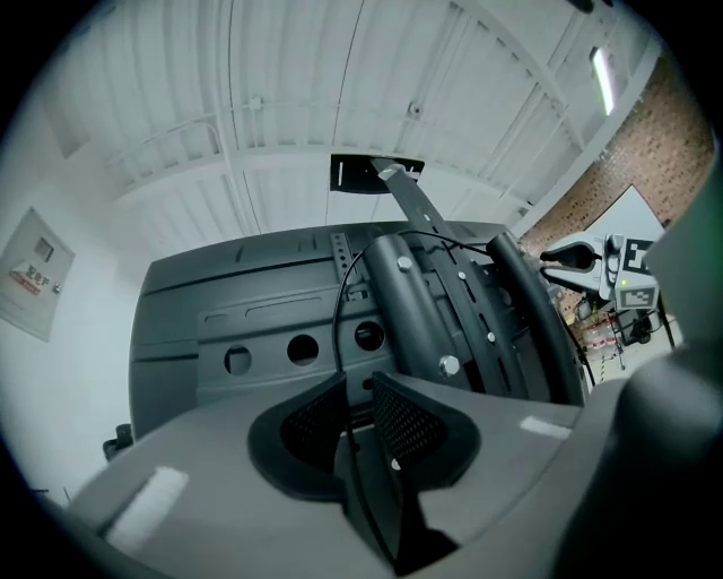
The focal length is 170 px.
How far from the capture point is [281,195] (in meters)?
1.38

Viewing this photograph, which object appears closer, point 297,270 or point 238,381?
point 238,381

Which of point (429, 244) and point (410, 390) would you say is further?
point (429, 244)

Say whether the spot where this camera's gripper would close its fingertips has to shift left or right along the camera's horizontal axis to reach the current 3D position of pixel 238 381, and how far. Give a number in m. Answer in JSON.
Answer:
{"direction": "left", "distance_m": 0.118}

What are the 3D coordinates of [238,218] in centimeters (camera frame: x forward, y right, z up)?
(142.5, -119.8, 70.9)

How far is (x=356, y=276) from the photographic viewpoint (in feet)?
0.64

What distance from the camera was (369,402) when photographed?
0.14 m

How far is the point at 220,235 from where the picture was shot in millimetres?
1503

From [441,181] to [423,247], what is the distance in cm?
177.5

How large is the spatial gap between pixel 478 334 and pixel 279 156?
144.4cm

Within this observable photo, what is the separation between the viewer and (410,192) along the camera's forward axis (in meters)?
0.29

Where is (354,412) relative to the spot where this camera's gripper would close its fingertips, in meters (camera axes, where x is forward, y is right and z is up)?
(0.023, -0.012, -0.057)

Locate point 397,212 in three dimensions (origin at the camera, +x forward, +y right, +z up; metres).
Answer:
(1.964, 0.474, 0.959)

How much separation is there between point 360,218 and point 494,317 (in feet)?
6.42

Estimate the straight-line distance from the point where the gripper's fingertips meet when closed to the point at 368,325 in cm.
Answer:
6.4

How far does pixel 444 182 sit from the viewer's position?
149.1cm

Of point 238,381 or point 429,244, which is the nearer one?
point 238,381

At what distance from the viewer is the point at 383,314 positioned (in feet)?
0.52

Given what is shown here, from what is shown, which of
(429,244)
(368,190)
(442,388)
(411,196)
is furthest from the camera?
(368,190)

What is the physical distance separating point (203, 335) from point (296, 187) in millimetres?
1615

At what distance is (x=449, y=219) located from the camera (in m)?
2.27

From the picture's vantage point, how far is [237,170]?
36.21 inches

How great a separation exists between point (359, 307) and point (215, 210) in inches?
74.57

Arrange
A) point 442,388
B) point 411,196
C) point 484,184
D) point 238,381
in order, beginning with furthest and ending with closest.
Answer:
1. point 484,184
2. point 411,196
3. point 238,381
4. point 442,388

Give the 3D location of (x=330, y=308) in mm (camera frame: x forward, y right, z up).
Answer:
(172, -29, -19)

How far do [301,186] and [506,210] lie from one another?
323.7 centimetres

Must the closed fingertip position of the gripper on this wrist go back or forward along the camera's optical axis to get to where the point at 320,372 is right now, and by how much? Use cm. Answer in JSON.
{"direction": "forward", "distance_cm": 3.2}
